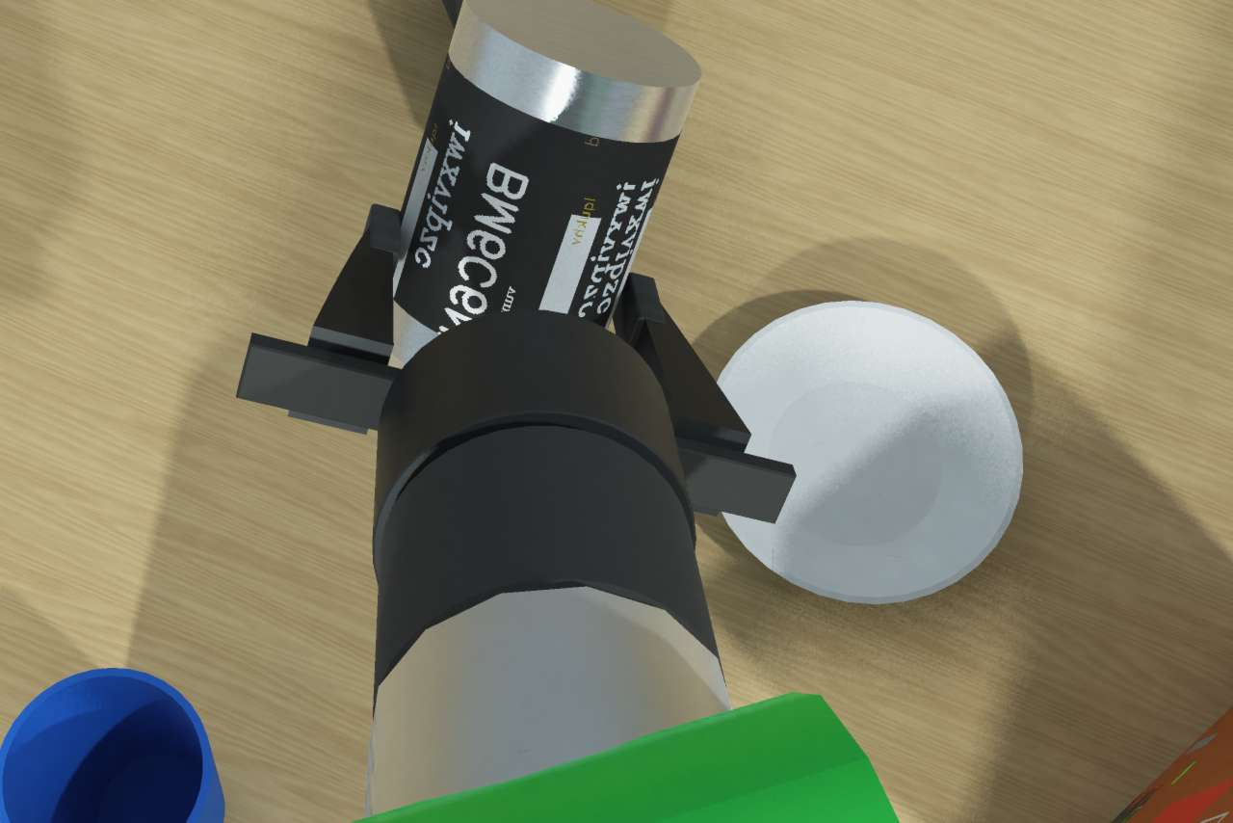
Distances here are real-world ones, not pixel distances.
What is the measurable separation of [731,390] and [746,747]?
52.4 centimetres

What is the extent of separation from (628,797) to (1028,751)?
534 millimetres

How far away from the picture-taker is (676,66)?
0.437 metres

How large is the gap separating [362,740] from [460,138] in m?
0.356

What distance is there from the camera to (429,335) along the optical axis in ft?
1.461

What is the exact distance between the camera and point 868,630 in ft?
2.415

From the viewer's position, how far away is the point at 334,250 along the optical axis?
78.8cm

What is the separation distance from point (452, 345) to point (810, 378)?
427 millimetres

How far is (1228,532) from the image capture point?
29.98 inches

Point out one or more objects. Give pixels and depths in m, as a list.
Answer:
- bottle (537, 165): 0.418 m

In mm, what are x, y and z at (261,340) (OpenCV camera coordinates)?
(-77, -15, 369)

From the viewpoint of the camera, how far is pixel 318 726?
0.709m

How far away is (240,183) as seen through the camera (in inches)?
31.41

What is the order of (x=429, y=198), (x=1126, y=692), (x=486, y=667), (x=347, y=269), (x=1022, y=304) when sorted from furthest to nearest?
(x=1022, y=304), (x=1126, y=692), (x=429, y=198), (x=347, y=269), (x=486, y=667)

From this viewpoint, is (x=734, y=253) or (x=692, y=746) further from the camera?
(x=734, y=253)

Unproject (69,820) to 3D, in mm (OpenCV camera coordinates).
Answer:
(-210, 157, 654)

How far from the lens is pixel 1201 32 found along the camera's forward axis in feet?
2.813

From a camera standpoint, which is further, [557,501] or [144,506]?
[144,506]
